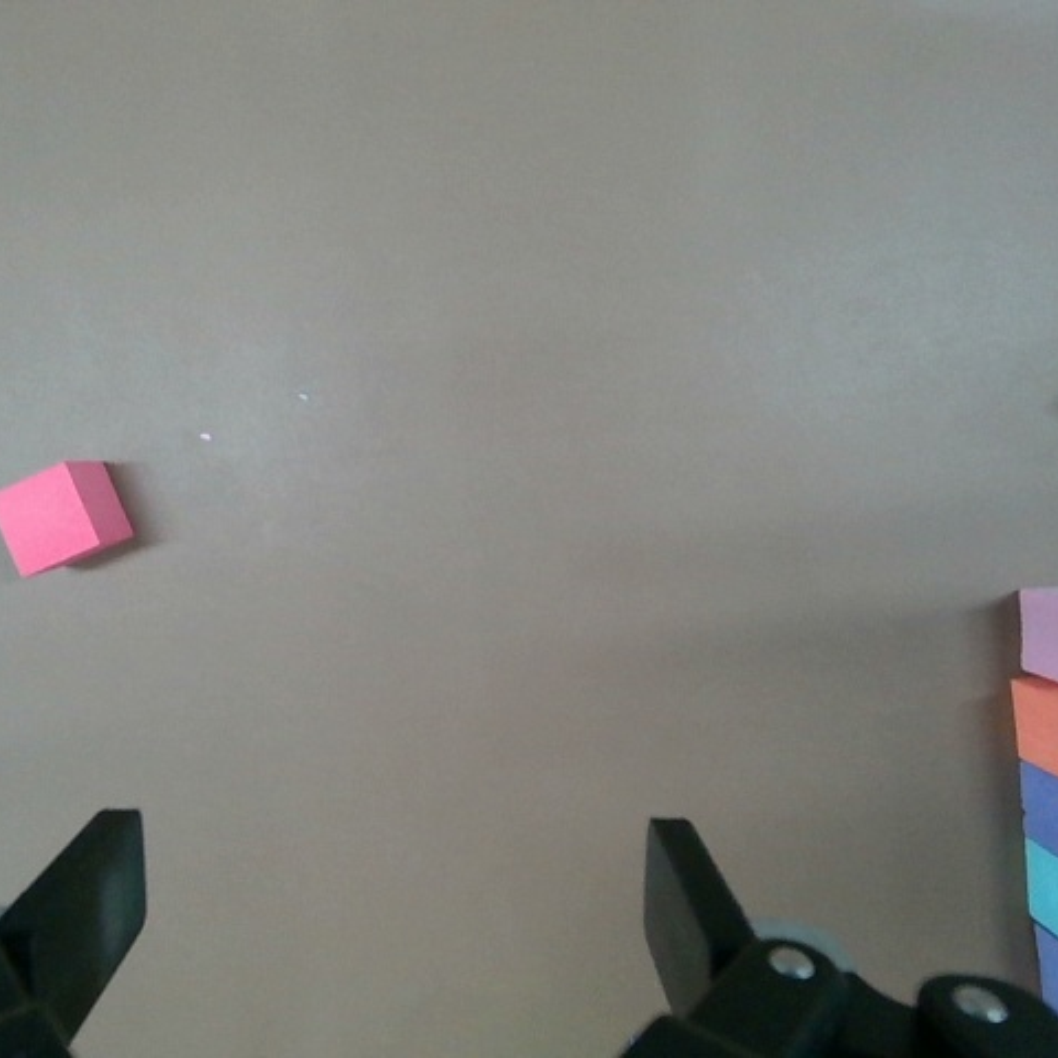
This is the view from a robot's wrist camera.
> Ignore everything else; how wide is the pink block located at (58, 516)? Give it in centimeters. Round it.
Close to 8 centimeters.
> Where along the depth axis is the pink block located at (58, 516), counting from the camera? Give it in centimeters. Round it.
57 centimeters, roughly.
